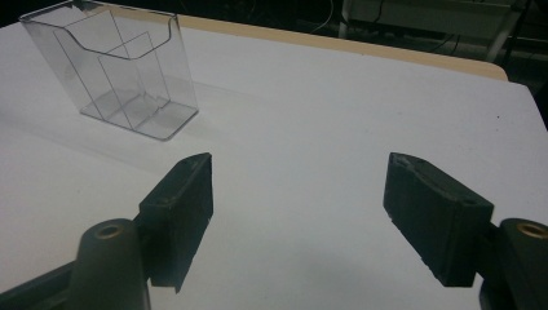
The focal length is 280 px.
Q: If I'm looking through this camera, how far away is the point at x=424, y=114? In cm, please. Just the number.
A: 30
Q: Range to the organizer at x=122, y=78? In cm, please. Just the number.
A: 23
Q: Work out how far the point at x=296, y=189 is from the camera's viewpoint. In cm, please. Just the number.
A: 23
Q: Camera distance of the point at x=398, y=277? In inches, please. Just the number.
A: 7
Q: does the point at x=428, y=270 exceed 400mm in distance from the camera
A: no
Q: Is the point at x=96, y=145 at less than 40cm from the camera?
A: yes
